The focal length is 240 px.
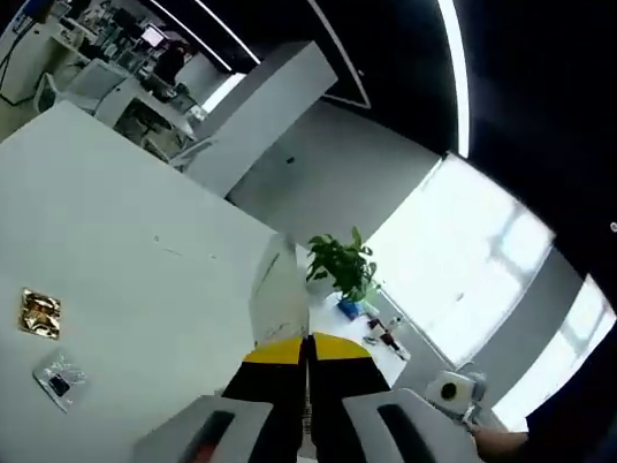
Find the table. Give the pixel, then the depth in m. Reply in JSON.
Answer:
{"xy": [92, 213], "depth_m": 0.357}

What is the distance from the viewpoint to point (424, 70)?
2031mm

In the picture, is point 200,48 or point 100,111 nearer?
point 100,111

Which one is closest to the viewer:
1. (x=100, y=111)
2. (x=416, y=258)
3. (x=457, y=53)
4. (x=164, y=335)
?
(x=164, y=335)

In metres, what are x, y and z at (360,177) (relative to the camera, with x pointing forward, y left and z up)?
(3.099, -0.695, 0.699)

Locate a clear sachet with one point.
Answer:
[60,380]

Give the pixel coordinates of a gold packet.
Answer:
(39, 312)

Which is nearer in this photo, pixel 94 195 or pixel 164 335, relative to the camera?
pixel 164 335

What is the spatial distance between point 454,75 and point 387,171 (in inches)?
64.99

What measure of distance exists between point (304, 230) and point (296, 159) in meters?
1.241

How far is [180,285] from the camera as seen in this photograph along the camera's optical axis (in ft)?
1.522

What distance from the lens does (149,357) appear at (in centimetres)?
26.5

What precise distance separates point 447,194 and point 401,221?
2.179ft

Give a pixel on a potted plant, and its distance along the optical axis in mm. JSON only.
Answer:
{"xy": [340, 262], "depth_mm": 1123}

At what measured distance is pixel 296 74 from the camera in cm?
264.7

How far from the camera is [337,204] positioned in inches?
122.41

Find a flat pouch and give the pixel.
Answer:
[279,290]

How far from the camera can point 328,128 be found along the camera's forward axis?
3.676m

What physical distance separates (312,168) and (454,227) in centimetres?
213.7

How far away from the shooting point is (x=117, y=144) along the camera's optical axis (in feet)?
2.143

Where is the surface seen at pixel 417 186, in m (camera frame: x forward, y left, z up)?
(2.708, -1.327, 0.539)

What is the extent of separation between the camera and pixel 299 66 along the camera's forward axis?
2592mm
